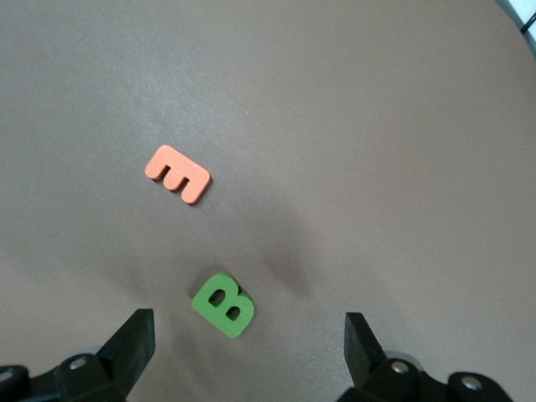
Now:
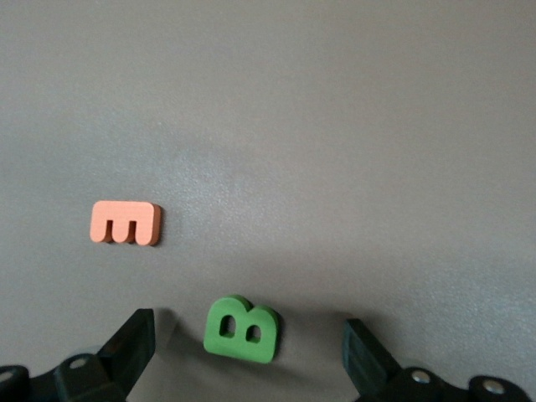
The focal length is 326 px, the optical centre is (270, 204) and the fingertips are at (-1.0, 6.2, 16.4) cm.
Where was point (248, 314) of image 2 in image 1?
[236, 297]
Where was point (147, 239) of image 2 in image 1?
[191, 200]
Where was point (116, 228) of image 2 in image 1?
[170, 175]
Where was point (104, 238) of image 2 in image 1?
[155, 177]
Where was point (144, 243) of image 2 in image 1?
[187, 201]
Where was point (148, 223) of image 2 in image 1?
[198, 187]
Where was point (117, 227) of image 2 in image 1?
[171, 175]
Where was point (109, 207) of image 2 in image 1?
[173, 155]
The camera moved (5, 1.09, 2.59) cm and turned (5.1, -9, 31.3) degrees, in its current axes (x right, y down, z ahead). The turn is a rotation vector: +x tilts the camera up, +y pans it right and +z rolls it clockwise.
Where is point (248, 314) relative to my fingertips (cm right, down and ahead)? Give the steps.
In image 1: (236, 297)
Lens distortion: small
With the camera's turn undone = (236, 297) rotated by (-5.1, 9, -31.3) degrees = (348, 319)
Parallax in x = 348 - 248 = 100 px
Pixels from centre = 348 - 270 = 78 px
Depth = (focal length × move right - pixels from centre × move ahead) / parallax = (326 × 5 - 78 × 2.59) / 100 = (1630 - 202.02) / 100 = 1427.98 / 100 = 14.3 cm
Right of the camera = (x - centre x) × depth / focal length = (248 - 270) × 14.3 / 326 = -1.0 cm
Down from the camera = (y - centre y) × depth / focal length = (314 - 204) × 14.3 / 326 = 4.8 cm
Offset = (right, down, depth) - fingertips = (-1.0, 4.8, 14.3) - (-1.0, 6.2, 16.4) = (0.0, -1.4, -2.1) cm
Between the fingers? maybe
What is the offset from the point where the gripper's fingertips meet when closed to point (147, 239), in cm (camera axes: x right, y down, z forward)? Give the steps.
In image 1: (191, 200)
Lens distortion: small
With the camera's turn undone = (191, 200) rotated by (-5.1, 9, -31.3) degrees = (258, 255)
Parallax in x = 258 - 147 = 111 px
Pixels from centre = 258 - 270 = -12 px
Depth = (focal length × move right - pixels from centre × move ahead) / parallax = (326 × 5 - (-12) × 2.59) / 111 = (1630 - (-31.08)) / 111 = 1661.08 / 111 = 15.0 cm
Right of the camera = (x - centre x) × depth / focal length = (147 - 270) × 15.0 / 326 = -5.7 cm
Down from the camera = (y - centre y) × depth / focal length = (239 - 204) × 15.0 / 326 = 1.6 cm
Offset = (right, down, depth) - fingertips = (-5.7, 1.6, 15.0) - (-1.0, 6.2, 16.4) = (-4.7, -4.6, -1.4) cm
Between the fingers? no
